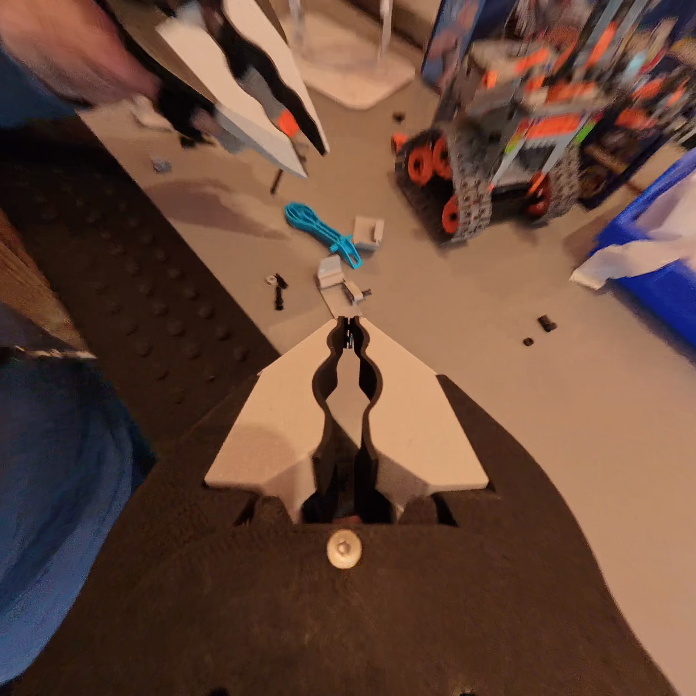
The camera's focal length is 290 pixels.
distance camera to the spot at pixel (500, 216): 31.6 cm.
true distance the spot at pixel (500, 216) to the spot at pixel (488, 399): 20.5 cm.
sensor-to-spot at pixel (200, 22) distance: 18.3 cm.
